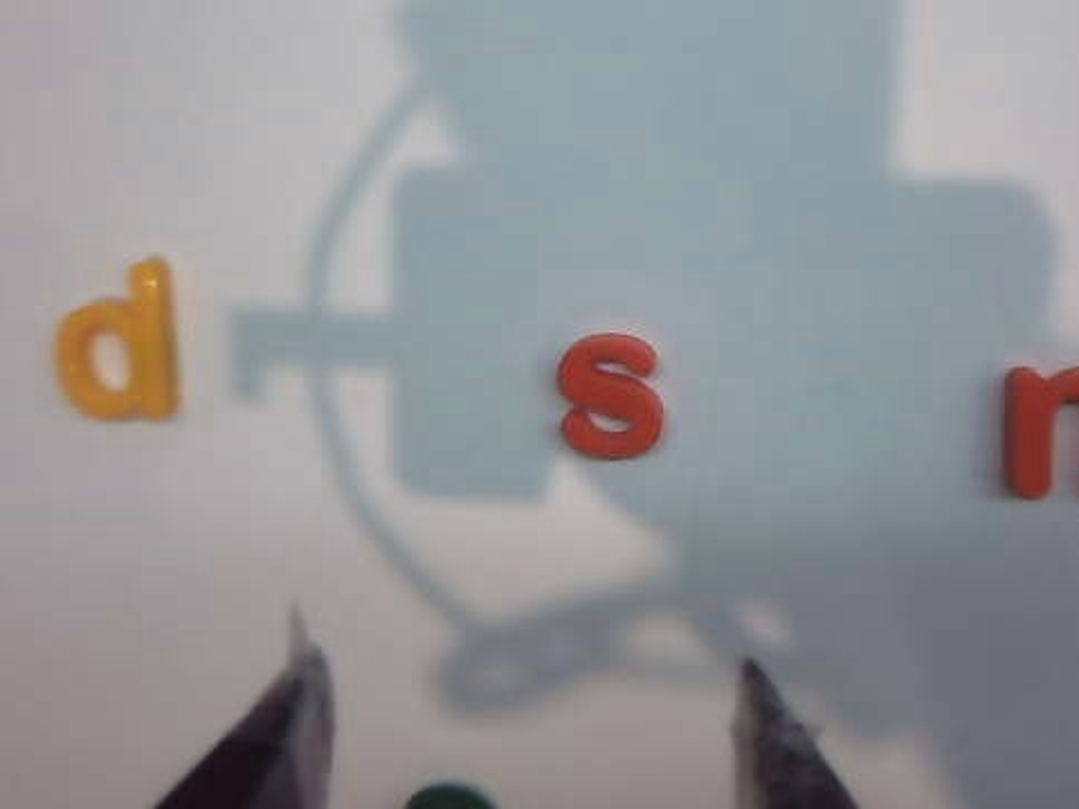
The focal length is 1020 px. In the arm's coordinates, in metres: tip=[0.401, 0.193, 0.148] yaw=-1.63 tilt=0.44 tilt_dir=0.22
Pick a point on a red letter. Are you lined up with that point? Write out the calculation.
Red letter: at (592, 387)
Spot straight below the gripper: (650, 416)
Offset right in the image ≈ -0.011 m
Offset up in the image ≈ 0.005 m
Image right, in the arm's axes = (cos(yaw), sin(yaw)) = (cos(-1.63), sin(-1.63)) = (-0.059, -0.998)
Image up, in the arm's axes = (-sin(yaw), cos(yaw)) = (0.998, -0.059)
Move = offset right * image right + offset up * image up = -0.011 * (-0.059, -0.998) + 0.005 * (0.998, -0.059) = (0.006, 0.011) m
Goal = tip + move = (0.401, 0.193) + (0.006, 0.011) = (0.407, 0.204) m
Distance to move = sqrt(0.006^2 + 0.011^2) = 0.013 m
Lined up (within 0.02 m)? 0.013 < 0.02, so yes
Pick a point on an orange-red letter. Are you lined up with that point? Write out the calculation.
Orange-red letter: at (1037, 398)
Spot straight below the gripper: (650, 416)
Offset right in the image ≈ 0.070 m
Offset up in the image ≈ 0.007 m
Image right, in the arm's axes = (cos(yaw), sin(yaw)) = (cos(-1.63), sin(-1.63)) = (-0.059, -0.998)
Image up, in the arm's axes = (-sin(yaw), cos(yaw)) = (0.998, -0.059)
Move = offset right * image right + offset up * image up = 0.070 * (-0.059, -0.998) + 0.007 * (0.998, -0.059) = (0.003, -0.070) m
Goal = tip + move = (0.401, 0.193) + (0.003, -0.070) = (0.404, 0.123) m
Distance to move = sqrt(0.003^2 + (-0.070)^2) = 0.070 m
Lined up (within 0.02 m)? 0.070 >= 0.02, so no
